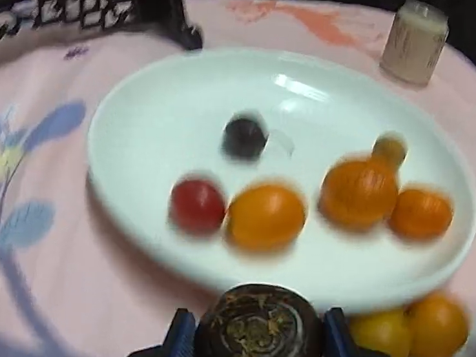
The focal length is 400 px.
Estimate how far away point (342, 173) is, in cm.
22.2
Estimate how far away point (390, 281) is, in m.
0.210
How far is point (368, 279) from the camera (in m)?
0.211
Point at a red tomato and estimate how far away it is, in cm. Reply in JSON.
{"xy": [197, 201], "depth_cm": 19.6}
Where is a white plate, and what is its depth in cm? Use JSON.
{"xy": [154, 132], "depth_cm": 26.5}
